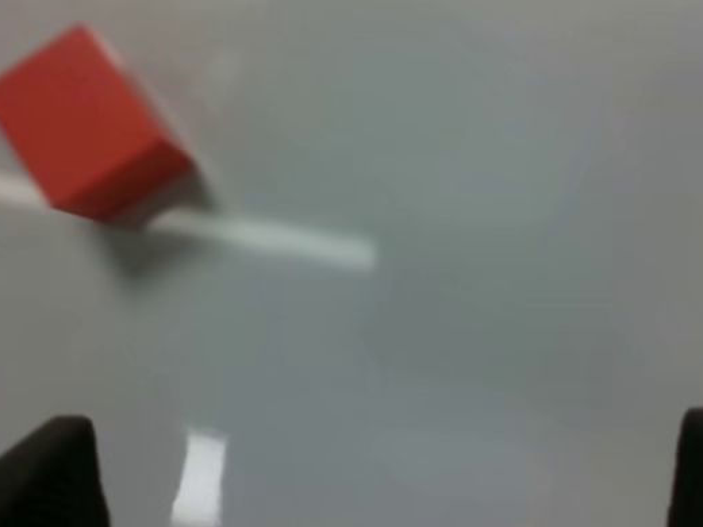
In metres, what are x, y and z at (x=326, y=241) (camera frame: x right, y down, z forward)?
(-0.010, -0.009, 0.322)

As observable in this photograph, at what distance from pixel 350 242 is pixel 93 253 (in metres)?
0.099

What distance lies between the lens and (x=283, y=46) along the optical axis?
32.7 centimetres

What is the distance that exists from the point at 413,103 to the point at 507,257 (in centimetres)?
7.2

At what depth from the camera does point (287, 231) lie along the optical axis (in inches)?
12.66

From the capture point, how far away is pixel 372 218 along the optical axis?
323 millimetres

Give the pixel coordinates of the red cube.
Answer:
[83, 122]

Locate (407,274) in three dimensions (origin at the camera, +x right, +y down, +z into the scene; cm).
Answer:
(2.2, 0.5, 32.1)

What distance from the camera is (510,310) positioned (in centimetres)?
32.1

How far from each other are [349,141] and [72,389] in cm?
14.3

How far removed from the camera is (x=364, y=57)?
328 millimetres

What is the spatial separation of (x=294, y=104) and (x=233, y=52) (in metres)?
0.032

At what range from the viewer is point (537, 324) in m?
0.321

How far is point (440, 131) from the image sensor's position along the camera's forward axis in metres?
0.326

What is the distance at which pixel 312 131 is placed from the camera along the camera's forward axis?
325mm
